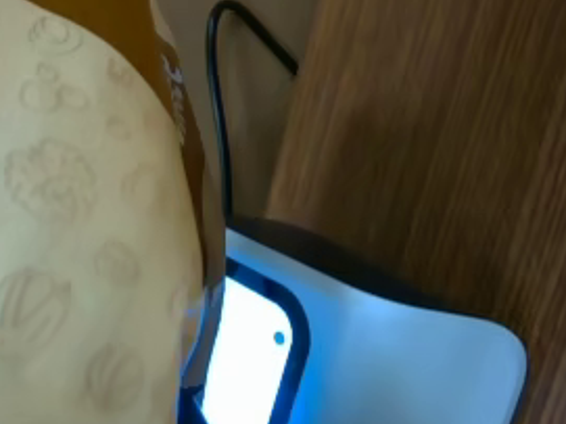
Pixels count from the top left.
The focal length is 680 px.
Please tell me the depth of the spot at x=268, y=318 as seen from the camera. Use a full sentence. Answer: The distance from the camera to the spot at x=268, y=318 is 21.8 cm.
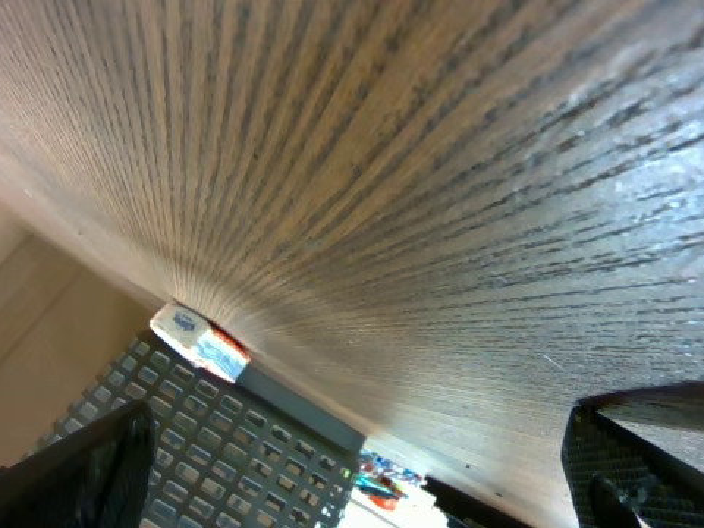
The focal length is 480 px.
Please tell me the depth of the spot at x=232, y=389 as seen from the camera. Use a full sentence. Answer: The distance from the camera to the spot at x=232, y=389 is 60.6 cm.
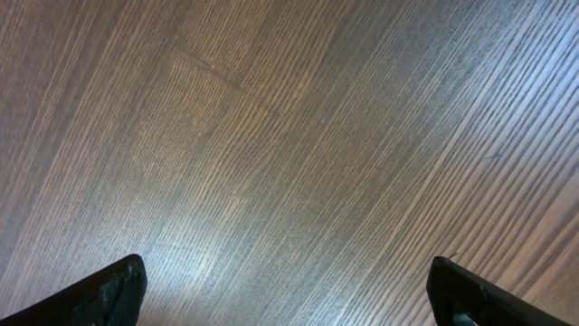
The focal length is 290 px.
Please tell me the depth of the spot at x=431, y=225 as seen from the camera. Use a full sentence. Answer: The distance from the camera to the spot at x=431, y=225 is 24.5 cm.
